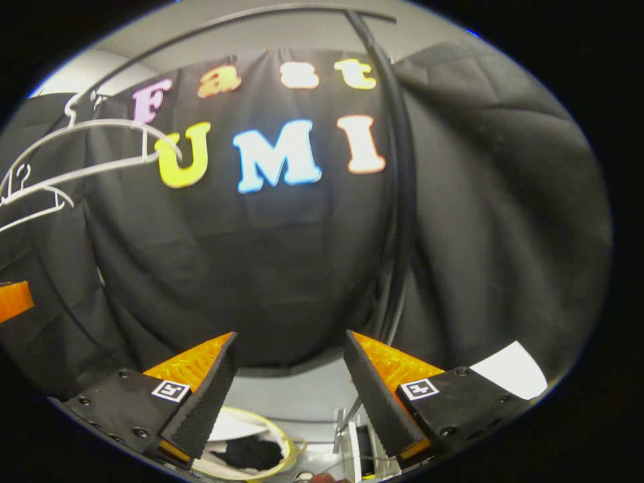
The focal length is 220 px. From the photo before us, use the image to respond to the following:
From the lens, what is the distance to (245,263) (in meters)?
0.835

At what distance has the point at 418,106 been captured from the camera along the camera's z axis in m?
0.727

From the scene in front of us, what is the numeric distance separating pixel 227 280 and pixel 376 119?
1.053 metres

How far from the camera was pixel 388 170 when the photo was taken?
881 mm

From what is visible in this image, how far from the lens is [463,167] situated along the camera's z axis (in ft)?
2.049

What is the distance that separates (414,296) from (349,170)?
689 millimetres

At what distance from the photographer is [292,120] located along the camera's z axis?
767 millimetres

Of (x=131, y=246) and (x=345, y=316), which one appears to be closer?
(x=131, y=246)

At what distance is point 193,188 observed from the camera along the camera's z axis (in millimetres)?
751

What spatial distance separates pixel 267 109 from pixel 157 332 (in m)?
1.291

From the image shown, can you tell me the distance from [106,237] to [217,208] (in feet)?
1.888

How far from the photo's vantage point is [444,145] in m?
0.677

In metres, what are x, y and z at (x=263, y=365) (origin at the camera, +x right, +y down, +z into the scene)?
(-0.284, 0.744, 0.920)

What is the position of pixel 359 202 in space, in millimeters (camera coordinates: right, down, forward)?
(158, -181, 874)

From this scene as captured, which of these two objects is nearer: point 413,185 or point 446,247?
point 446,247

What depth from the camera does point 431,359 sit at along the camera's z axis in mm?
739

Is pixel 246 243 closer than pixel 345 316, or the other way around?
pixel 246 243

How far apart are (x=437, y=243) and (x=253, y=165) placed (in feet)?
2.651

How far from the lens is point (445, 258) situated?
72.0 centimetres

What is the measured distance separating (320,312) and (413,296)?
0.440 metres

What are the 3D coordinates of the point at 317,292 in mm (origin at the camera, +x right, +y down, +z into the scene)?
(-15, 256, 920)
